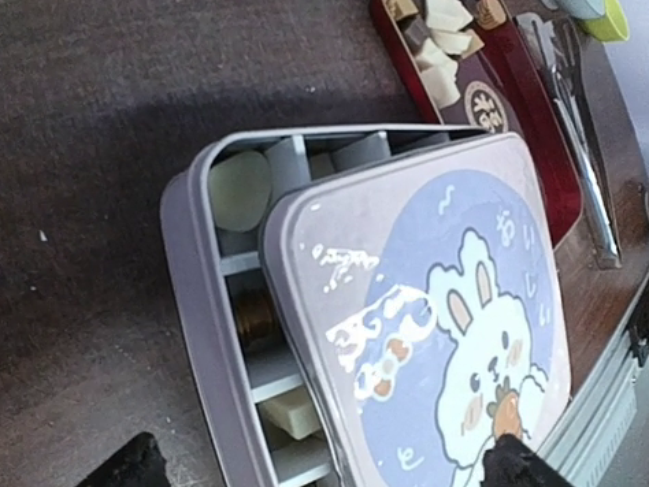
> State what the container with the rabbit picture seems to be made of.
It seems to be made of thin painted metal, like a tin.
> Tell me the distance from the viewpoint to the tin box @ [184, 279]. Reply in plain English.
The tin box @ [184, 279] lies at roughly 17.6 centimeters from the camera.
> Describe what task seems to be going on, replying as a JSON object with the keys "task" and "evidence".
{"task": "opening or closing a compartmented container by moving its lid", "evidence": "the lid sits askew, leaving some of the compartments uncovered, and the gripper is close to it"}
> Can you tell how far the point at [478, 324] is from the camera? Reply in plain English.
The estimated depth of the point at [478, 324] from the camera is 19.1 centimeters.
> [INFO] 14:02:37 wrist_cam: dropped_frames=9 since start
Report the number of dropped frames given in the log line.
9 frames
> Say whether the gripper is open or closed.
The gripper appears to be open, with its two dark fingertips far apart at the bottom edge of the photo.
